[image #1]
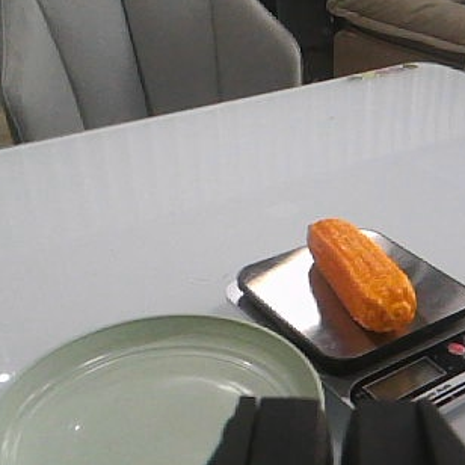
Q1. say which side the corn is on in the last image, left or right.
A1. right

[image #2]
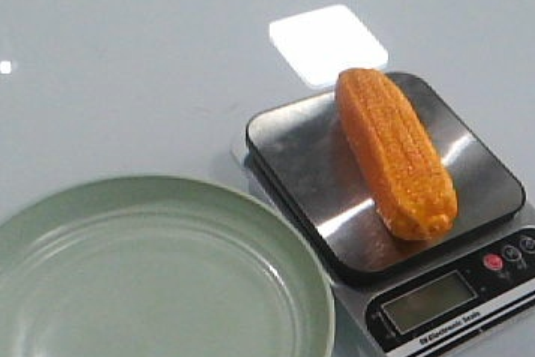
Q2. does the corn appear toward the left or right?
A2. right

